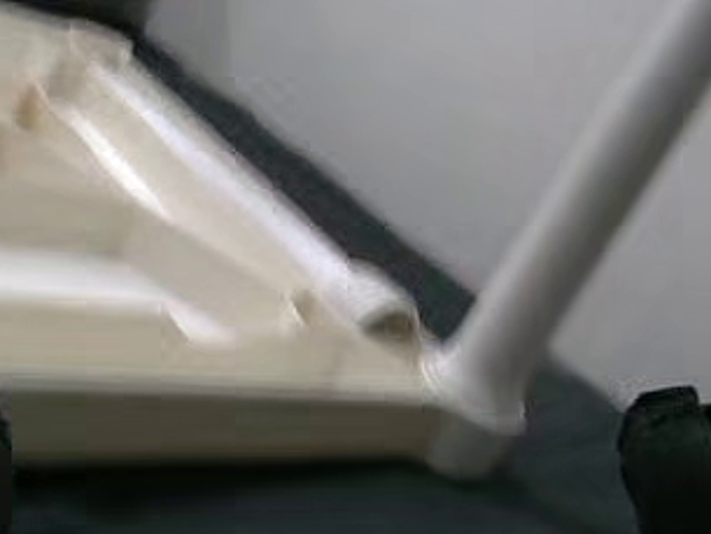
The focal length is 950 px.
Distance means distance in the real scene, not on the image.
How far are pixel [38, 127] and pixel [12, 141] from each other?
approx. 4.6 inches
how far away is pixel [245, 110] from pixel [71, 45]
approx. 9.1 inches
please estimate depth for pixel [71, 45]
approx. 25.7 inches
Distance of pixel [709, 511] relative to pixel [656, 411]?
approx. 0.5 inches
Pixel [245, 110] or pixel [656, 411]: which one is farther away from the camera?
pixel [245, 110]
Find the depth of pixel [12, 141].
approx. 17.9 inches
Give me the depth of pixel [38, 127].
approx. 22.2 inches
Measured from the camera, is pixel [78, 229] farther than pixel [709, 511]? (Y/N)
Y
